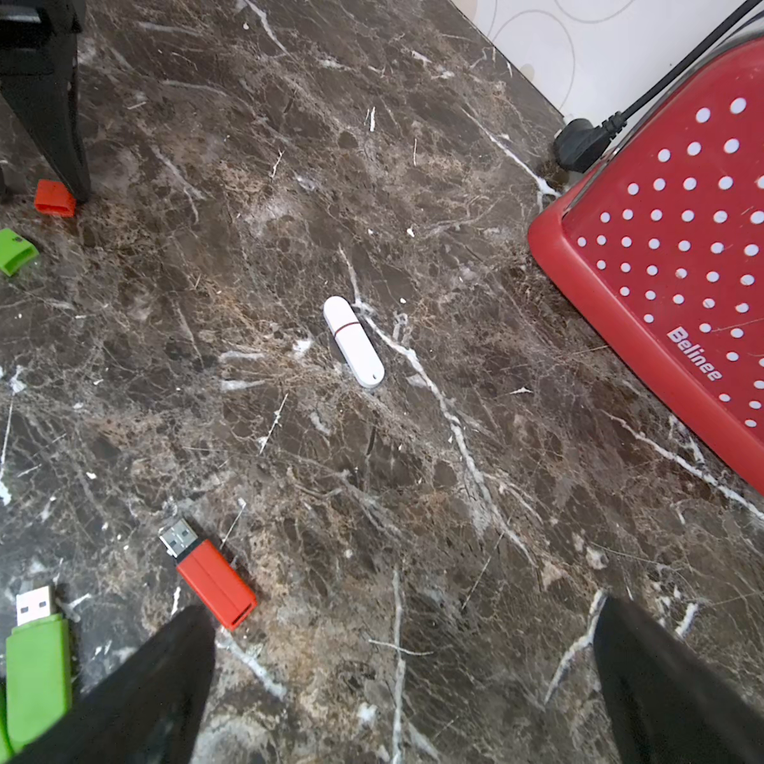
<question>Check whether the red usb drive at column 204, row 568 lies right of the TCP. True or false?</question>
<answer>false</answer>
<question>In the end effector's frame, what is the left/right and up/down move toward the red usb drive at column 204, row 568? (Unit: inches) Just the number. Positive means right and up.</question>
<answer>[-4, -3]</answer>
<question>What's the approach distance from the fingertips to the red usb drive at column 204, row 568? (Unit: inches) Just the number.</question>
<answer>3</answer>
